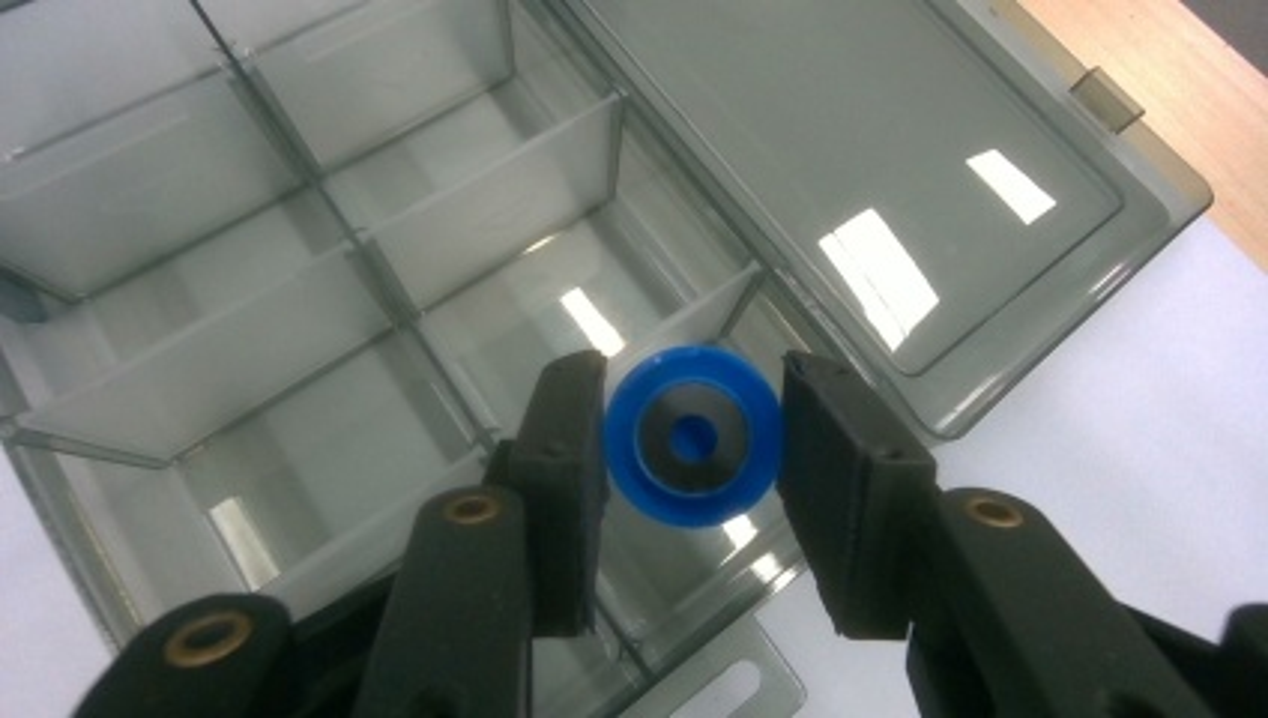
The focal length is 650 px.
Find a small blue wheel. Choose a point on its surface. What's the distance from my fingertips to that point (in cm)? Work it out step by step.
Where the fingertips would meet: at (684, 397), depth ~ 11.2 cm
Small blue wheel: at (692, 426), depth ~ 8.8 cm
Forward = object depth - fingertip depth = 8.8 - 11.2 = -2.4 cm
Right of the fingertips ~ -0.1 cm
Down from the fingertips ~ 0.3 cm
Total distance = sqrt(forward**2 + right**2 + down**2) = sqrt((-2.4)**2 + (-0.1)**2 + 0.3**2) = 2.4 cm
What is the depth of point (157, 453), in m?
0.140
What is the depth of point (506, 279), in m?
0.167
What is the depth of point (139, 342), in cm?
15.5
